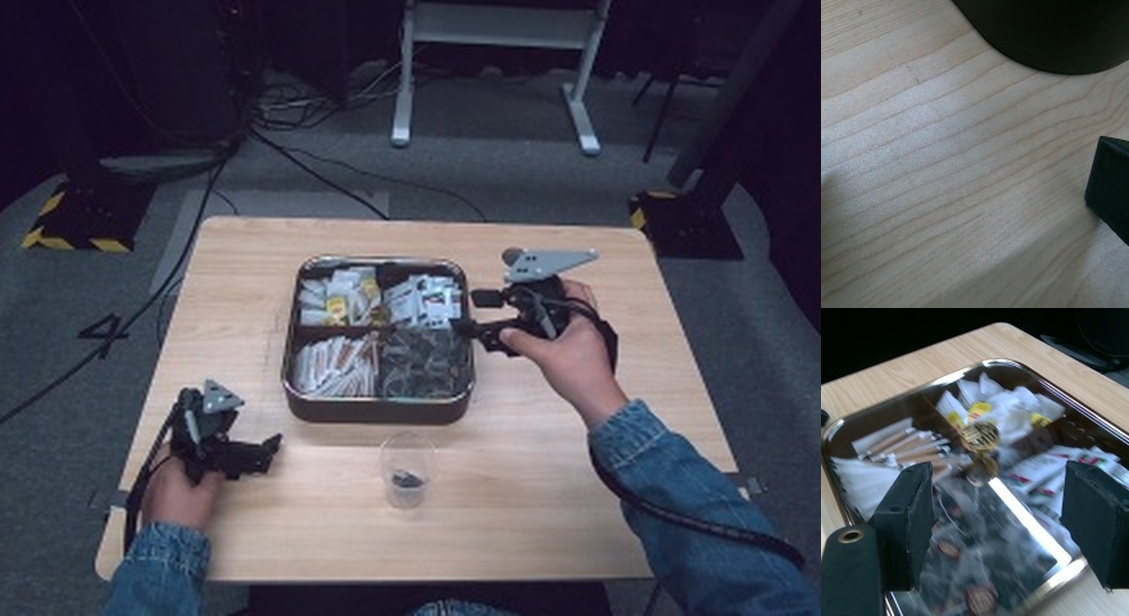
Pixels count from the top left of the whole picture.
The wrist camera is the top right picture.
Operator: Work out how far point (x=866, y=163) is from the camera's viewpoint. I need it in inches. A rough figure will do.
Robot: 4 inches
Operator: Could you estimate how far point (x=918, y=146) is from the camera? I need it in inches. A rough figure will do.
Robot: 4 inches
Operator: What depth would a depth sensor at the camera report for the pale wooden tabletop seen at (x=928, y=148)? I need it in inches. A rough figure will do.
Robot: 4 inches
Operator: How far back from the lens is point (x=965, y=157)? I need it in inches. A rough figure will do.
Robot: 4 inches
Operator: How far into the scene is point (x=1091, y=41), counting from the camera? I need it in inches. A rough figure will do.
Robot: 4 inches
